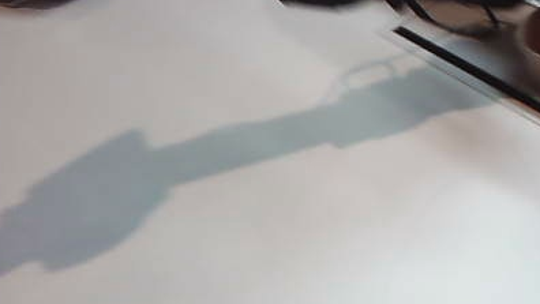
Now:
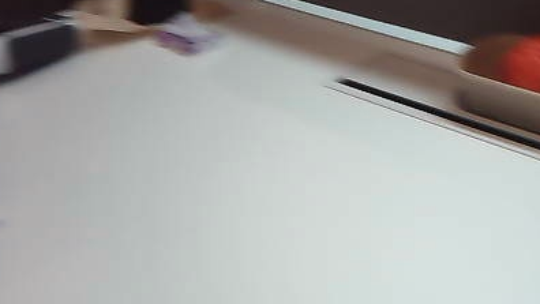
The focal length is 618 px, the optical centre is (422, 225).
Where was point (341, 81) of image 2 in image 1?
[397, 30]
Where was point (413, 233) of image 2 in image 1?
[462, 240]
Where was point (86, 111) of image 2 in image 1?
[138, 51]
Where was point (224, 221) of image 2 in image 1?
[279, 207]
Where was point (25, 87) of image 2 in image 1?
[75, 14]
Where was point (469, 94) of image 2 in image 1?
[531, 69]
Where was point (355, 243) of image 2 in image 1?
[404, 246]
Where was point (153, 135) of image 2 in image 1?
[206, 90]
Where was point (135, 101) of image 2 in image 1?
[187, 42]
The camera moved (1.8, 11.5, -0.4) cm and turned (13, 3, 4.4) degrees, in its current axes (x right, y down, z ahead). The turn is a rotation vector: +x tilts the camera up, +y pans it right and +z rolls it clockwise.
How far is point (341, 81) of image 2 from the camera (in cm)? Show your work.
Same point in image 1: (397, 30)
Lens distortion: small
Corrected for the turn = (397, 30) rotated by (-13, -3, -4.4) degrees = (357, 179)
Shift in y = 179 − 81 = 98 px
Pixels from centre = 179 − 225 = -46 px
Depth = (focal length × move down − pixels from centre × move ahead) / shift = (618 × 11.5 − (-46) × (-0.4)) / 98 = (7107 − 18.4) / 98 = 7088.6 / 98 = 72.3 cm
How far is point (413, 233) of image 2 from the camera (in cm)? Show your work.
Same point in image 1: (462, 240)
Lens distortion: small
Corrected for the turn = (462, 240) rotated by (-13, -3, -4.4) degrees = (437, 381)
Shift in y = 381 − 233 = 148 px
Pixels from centre = 381 − 225 = 156 px
Depth = (focal length × move down − pixels from centre × move ahead) / shift = (618 × 11.5 − 156 × (-0.4)) / 148 = (7107 − (-62.4)) / 148 = 7169.4 / 148 = 48.4 cm
